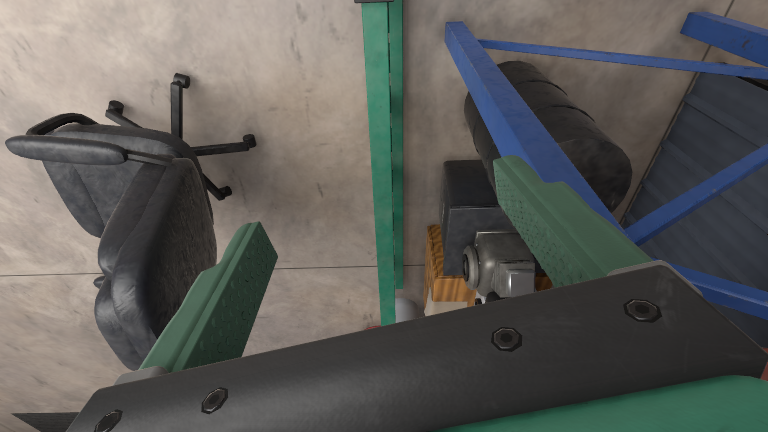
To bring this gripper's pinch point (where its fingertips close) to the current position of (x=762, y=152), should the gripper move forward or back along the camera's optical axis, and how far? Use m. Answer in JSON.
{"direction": "forward", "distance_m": 0.500}

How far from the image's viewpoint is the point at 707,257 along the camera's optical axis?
1.548 metres

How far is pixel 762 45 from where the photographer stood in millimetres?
1135

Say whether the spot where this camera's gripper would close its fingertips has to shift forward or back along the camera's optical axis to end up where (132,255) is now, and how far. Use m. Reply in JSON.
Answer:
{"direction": "forward", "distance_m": 0.701}

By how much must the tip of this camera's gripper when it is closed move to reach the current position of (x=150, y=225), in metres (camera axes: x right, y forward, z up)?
(-0.601, 0.775, -0.027)

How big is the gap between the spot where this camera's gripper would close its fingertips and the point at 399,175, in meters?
1.725

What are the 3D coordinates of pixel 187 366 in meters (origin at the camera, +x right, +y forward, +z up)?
(-0.050, 0.091, -0.038)

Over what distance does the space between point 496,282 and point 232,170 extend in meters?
1.405

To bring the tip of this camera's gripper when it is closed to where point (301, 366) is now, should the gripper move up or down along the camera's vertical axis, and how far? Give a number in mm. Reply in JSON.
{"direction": "down", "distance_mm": 29}

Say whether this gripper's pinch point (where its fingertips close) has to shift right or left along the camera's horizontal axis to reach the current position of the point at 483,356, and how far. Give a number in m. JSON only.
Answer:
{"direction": "right", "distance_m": 0.018}

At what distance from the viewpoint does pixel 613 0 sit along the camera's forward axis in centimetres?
138.3

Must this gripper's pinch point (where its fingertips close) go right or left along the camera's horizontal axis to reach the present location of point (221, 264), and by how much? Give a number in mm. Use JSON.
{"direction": "left", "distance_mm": 55}

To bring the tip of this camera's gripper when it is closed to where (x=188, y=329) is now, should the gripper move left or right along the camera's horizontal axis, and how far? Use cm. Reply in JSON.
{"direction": "left", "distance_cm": 5.3}

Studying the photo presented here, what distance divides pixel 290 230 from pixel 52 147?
1.211m

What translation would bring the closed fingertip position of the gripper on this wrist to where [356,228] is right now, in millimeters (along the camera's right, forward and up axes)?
(-161, 1978, -76)

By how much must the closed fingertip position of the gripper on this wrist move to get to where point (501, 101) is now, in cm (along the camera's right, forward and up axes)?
(26.6, 65.4, 25.5)

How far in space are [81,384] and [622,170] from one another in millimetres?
4569

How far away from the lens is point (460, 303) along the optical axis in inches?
75.28

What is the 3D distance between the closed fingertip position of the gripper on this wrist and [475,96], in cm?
91.8

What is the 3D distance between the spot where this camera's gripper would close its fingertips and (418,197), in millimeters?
1846
